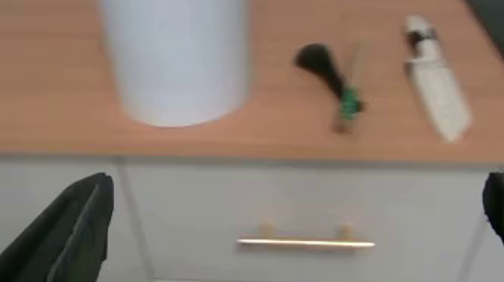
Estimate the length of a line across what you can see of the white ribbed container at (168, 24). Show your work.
True size ≈ 12.2 cm
Edge pixels: (105, 27), (246, 21)
Apparent size = √((246 − 105)² + (27 − 21)²) = 141 px
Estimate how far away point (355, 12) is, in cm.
64.4
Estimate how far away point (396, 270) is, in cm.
55.5
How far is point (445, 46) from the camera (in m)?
0.574
